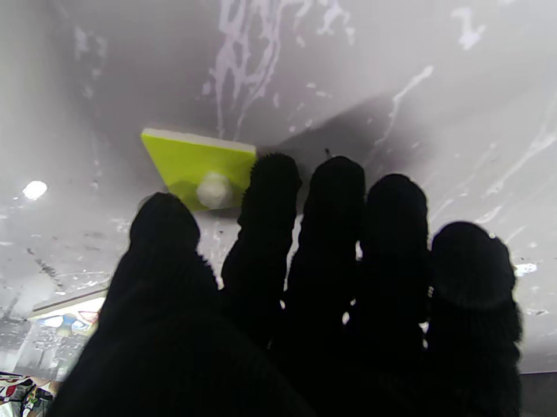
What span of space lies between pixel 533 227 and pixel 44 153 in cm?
21.1

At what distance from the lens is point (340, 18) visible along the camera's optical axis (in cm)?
7.7

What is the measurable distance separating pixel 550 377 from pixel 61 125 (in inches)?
21.71

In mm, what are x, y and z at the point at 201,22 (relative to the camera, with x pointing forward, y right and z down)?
(79, -20, -47)

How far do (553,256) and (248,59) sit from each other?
0.595 ft

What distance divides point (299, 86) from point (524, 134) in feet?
0.24

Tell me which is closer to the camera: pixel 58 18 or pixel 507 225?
pixel 58 18

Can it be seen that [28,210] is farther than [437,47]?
Yes

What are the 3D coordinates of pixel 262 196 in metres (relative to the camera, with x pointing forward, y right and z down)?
(0.109, -0.005, -0.004)

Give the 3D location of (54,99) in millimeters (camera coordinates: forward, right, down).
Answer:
(101, -73, -36)

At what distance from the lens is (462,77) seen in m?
0.09

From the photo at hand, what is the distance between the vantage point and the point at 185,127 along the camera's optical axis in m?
0.11

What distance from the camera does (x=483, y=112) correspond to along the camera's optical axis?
0.10 metres

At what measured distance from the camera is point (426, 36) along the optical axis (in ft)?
0.26

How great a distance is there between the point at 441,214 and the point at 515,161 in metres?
0.04

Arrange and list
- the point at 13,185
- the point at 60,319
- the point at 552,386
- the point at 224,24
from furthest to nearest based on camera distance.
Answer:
the point at 552,386, the point at 60,319, the point at 13,185, the point at 224,24

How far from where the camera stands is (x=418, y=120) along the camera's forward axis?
10.0 cm

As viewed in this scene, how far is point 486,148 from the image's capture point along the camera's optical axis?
0.354 ft

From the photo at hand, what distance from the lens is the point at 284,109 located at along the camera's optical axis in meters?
0.10

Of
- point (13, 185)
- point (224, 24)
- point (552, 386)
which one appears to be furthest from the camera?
point (552, 386)

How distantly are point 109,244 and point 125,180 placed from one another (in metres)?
0.07

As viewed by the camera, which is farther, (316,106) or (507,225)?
(507,225)

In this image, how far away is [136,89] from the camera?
0.314 feet
